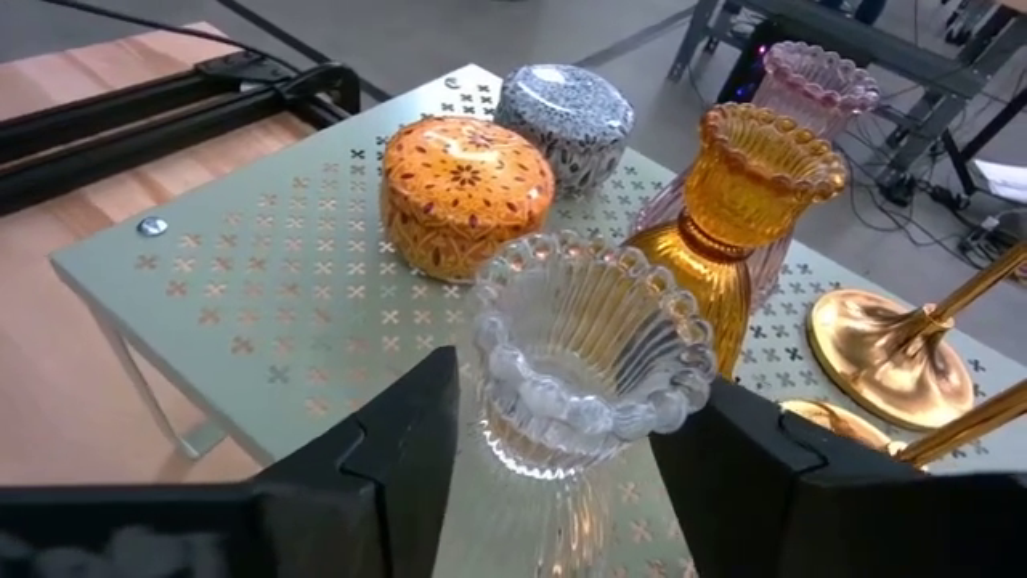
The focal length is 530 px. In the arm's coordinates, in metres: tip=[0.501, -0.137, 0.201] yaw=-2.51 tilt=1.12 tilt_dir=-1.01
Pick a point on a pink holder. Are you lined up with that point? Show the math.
Pink holder: pixel (819, 89)
Going straight down, the gripper lands at: (560, 378)
Error right in the image: about 0.087 m
Error up in the image: about 0.101 m
Image right, in the arm's axes = (cos(yaw), sin(yaw)) = (cos(-2.51), sin(-2.51)) = (-0.807, -0.590)
Image up, in the arm's axes = (-sin(yaw), cos(yaw)) = (0.590, -0.807)
Move = error right * image right + error up * image up = 0.087 * (-0.807, -0.590) + 0.101 * (0.590, -0.807) = (-0.011, -0.133) m
Target = tip + move = (0.501, -0.137) + (-0.011, -0.133) = (0.490, -0.270) m
Length of the move = sqrt((-0.011)^2 + (-0.133)^2) = 0.133 m
Lined up (within 0.02 m)? 0.133 >= 0.02, so no
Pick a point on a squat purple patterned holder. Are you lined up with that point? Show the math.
Squat purple patterned holder: pixel (562, 105)
Going straight down, the gripper lands at: (560, 378)
Error right in the image: about 0.015 m
Error up in the image: about 0.151 m
Image right, in the arm's axes = (cos(yaw), sin(yaw)) = (cos(-2.51), sin(-2.51)) = (-0.807, -0.590)
Image up, in the arm's axes = (-sin(yaw), cos(yaw)) = (0.590, -0.807)
Move = error right * image right + error up * image up = 0.015 * (-0.807, -0.590) + 0.151 * (0.590, -0.807) = (0.077, -0.131) m
Target = tip + move = (0.501, -0.137) + (0.077, -0.131) = (0.578, -0.268) m
Length of the move = sqrt(0.077^2 + (-0.131)^2) = 0.152 m
Lined up (within 0.02 m)? 0.152 >= 0.02, so no
